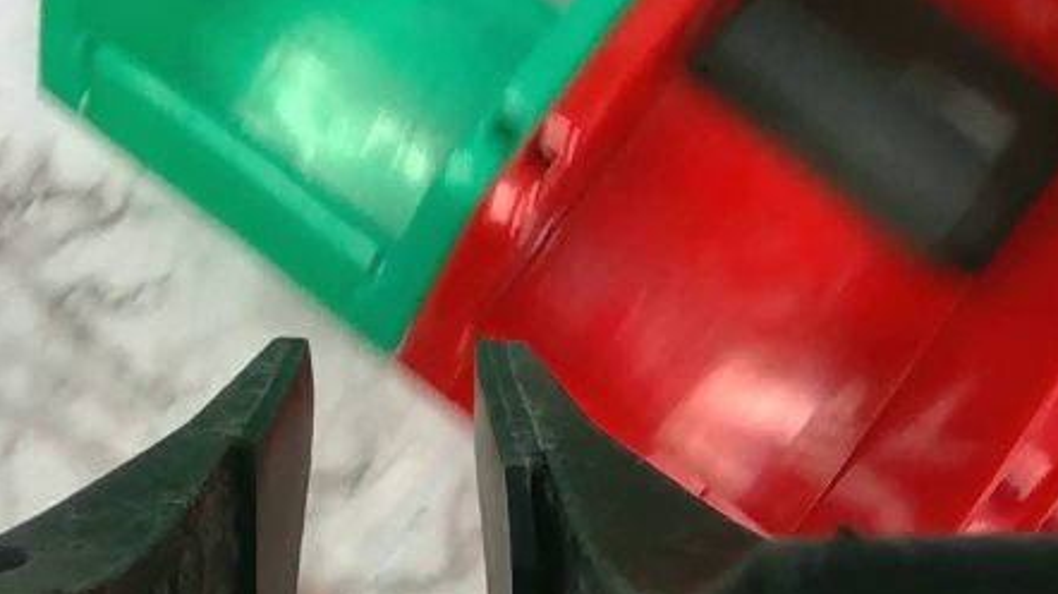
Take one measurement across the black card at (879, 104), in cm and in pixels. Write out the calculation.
Actual size ≈ 5.5 cm
Edges: (825, 174), (951, 14)
Size in pixels = √((951 − 825)² + (174 − 14)²) = 204 px
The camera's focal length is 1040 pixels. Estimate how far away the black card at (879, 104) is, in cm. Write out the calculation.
Distance from the camera = focal length × actual size ÷ size in pixels = 1040 × 5.5 ÷ 204 = 28.0 cm
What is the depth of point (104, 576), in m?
0.066
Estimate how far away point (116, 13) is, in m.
0.267
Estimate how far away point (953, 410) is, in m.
0.231
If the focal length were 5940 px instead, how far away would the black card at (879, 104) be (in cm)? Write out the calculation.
Distance from the camera = focal length × actual size ÷ size in pixels = 5940 × 5.5 ÷ 204 = 160.1 cm
